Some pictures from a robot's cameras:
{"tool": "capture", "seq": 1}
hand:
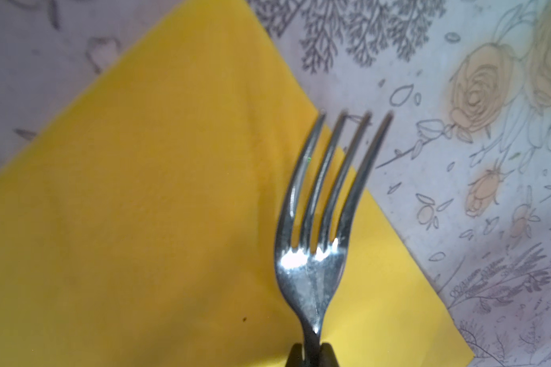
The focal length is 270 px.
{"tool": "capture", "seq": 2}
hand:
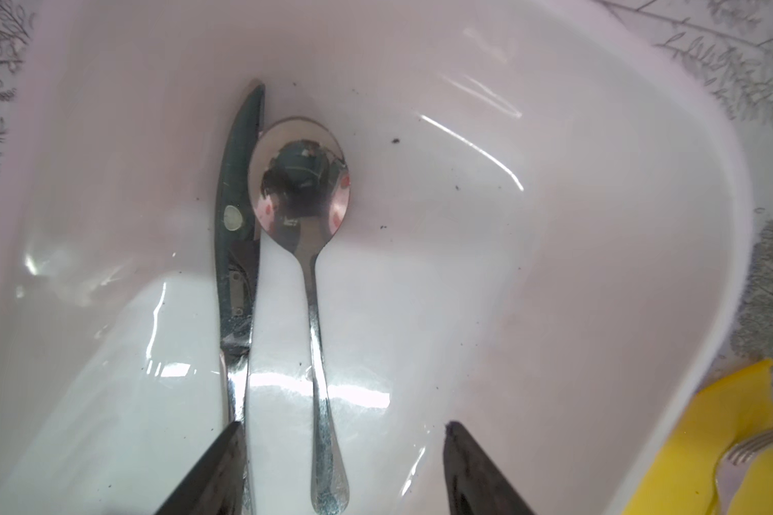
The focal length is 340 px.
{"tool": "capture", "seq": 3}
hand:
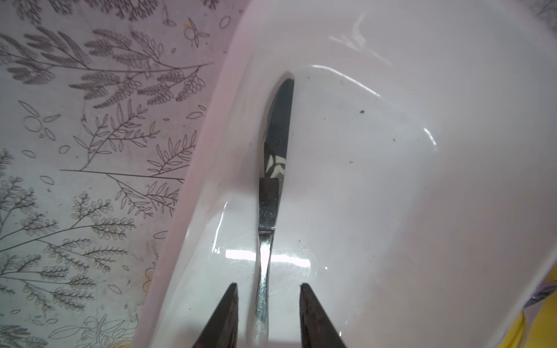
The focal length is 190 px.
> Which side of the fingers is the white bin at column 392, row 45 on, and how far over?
Roughly 3.1 in to the right for the white bin at column 392, row 45.
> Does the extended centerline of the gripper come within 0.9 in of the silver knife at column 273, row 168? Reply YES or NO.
NO.
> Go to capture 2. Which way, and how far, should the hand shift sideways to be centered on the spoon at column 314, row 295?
Estimate: 0.5 in to the left.
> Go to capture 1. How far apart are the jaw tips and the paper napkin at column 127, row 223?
2.8 in away.
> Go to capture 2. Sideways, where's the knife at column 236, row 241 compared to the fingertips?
Estimate: 1.6 in to the left.
